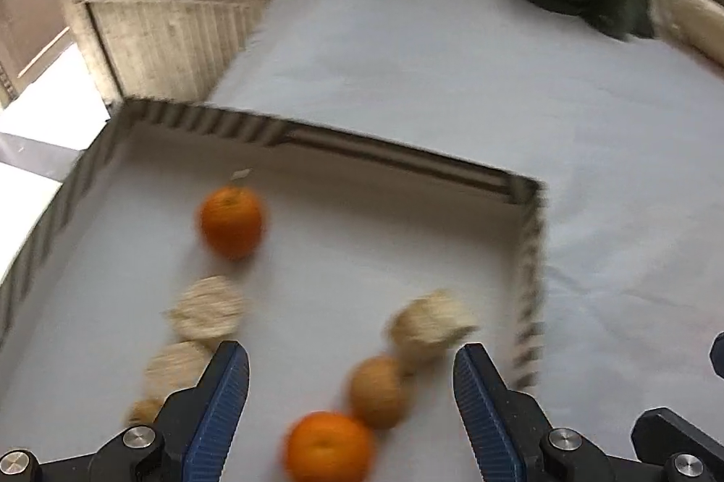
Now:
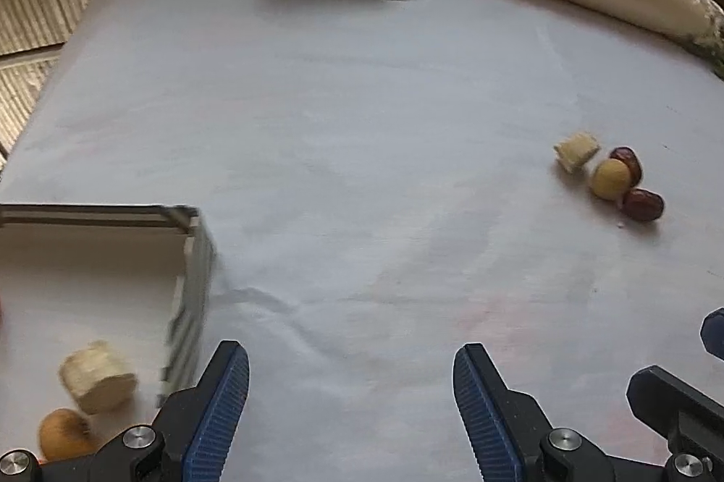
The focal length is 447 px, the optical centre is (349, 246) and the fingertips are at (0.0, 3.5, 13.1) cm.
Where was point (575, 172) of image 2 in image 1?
out of view
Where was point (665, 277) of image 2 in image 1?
out of view
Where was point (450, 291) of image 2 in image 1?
[685, 300]
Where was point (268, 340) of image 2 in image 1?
[569, 315]
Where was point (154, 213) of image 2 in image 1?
[496, 176]
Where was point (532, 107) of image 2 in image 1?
[723, 162]
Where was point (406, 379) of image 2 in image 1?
[661, 365]
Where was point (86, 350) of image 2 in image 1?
[433, 296]
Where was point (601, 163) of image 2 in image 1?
out of view
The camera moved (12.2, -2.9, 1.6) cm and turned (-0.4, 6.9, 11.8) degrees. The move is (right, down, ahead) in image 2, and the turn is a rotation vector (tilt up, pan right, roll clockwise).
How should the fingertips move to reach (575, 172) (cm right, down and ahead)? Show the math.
In image 1: out of view, so can't triangulate
Depth ≈ 24.8 cm
Right of the camera ≈ 14.0 cm
Down from the camera ≈ -4.6 cm
Offset = (right, down, depth) - fingertips = (14.0, -4.6, 24.8) - (0.0, 3.5, 13.1) = (14.0, -8.1, 11.7) cm
Would the fingertips close on that exact spot? no
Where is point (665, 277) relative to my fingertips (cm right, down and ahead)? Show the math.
In image 1: out of view, so can't triangulate
Depth ≈ 21.4 cm
Right of the camera ≈ 18.5 cm
Down from the camera ≈ 1.8 cm
Offset = (right, down, depth) - fingertips = (18.5, 1.8, 21.4) - (0.0, 3.5, 13.1) = (18.5, -1.7, 8.3) cm
Would the fingertips close on that exact spot? no
